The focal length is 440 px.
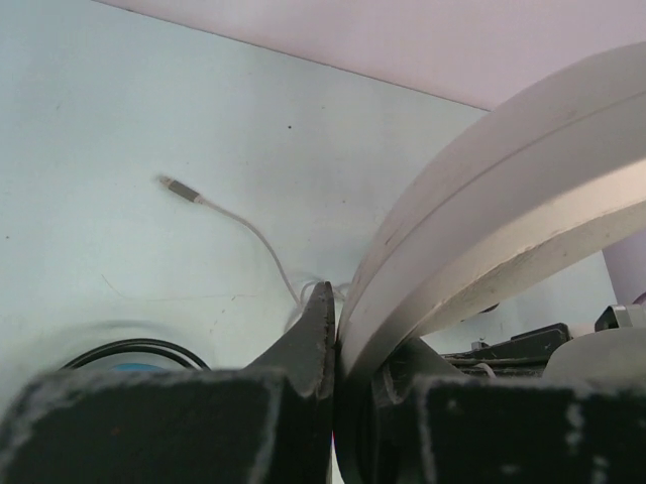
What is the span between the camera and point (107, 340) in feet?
1.515

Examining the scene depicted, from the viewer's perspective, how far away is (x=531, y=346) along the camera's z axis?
0.339 meters

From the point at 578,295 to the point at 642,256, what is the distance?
7.07 inches

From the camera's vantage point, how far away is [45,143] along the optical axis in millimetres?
508

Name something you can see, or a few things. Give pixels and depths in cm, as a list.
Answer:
- headband [557, 182]: 6.0 cm

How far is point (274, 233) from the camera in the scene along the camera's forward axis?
57.4cm

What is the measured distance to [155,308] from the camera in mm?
490

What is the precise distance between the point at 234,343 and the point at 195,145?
25.8 cm

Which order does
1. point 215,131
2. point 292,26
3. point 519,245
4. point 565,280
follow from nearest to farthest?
point 519,245
point 215,131
point 292,26
point 565,280

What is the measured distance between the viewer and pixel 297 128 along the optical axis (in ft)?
2.125

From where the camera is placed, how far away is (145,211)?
20.59 inches

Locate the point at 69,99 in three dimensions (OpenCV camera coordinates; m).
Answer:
(-0.297, -0.168, 0.536)

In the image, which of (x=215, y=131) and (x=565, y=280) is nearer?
(x=215, y=131)

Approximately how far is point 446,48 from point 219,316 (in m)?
0.549

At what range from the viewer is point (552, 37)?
67.8cm

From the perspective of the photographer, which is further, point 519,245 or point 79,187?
point 79,187

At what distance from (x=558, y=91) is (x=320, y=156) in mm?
581

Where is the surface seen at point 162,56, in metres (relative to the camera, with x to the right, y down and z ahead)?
(-0.216, -0.250, 0.604)
